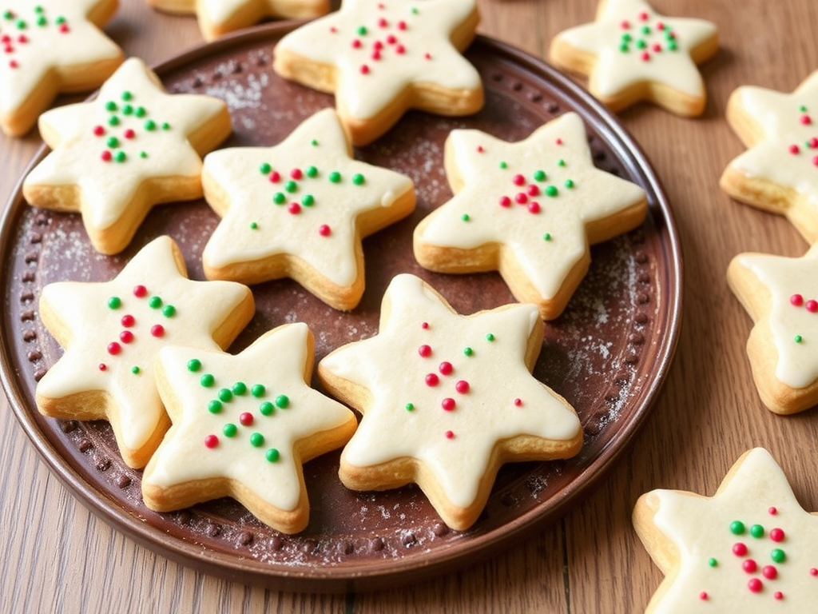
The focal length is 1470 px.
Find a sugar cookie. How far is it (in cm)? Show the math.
Location: (446, 399)
Edges: (318, 364), (581, 436)
Span in the image = √((581 − 318)² + (436 − 364)²) = 273 px
True span ≈ 8.3 cm
Depth = focal length × true span / span in the image = 1470 × 8.3 / 273 = 44.7 cm
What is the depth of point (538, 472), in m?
0.457
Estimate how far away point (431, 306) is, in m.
0.467
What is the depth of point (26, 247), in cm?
50.0
